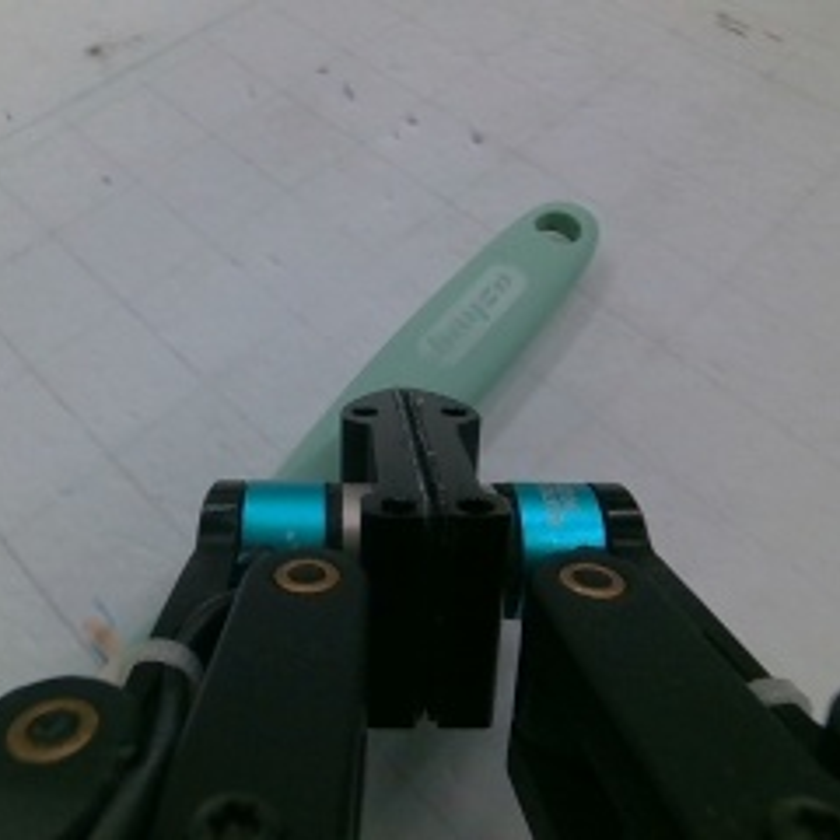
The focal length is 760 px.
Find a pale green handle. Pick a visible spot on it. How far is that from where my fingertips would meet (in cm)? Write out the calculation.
Where the fingertips would meet: at (393, 470), depth ≈ 11.4 cm
Pale green handle: at (449, 355), depth ≈ 10.7 cm
Ahead = object depth - fingertip depth = 10.7 - 11.4 = -0.7 cm
Right of the fingertips ≈ 0.7 cm
Down from the fingertips ≈ -1.7 cm
Straight-line distance = √(ahead² + right² + down²) = √((-0.7)² + 0.7² + (-1.7)²) = 2.0 cm
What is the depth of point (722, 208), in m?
0.145
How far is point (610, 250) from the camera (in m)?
0.140
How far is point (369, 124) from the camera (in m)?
0.159
